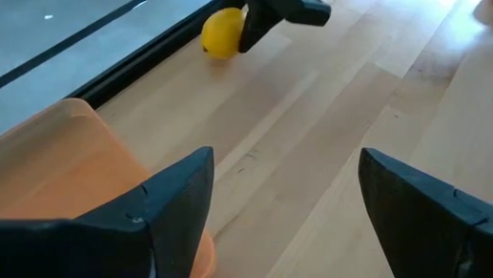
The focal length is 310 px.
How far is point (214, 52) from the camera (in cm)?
35.0
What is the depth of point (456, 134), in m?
0.324
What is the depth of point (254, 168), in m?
0.295
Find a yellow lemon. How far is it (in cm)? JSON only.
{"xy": [223, 25], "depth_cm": 33.8}
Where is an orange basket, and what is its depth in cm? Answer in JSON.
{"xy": [56, 167], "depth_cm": 28.3}
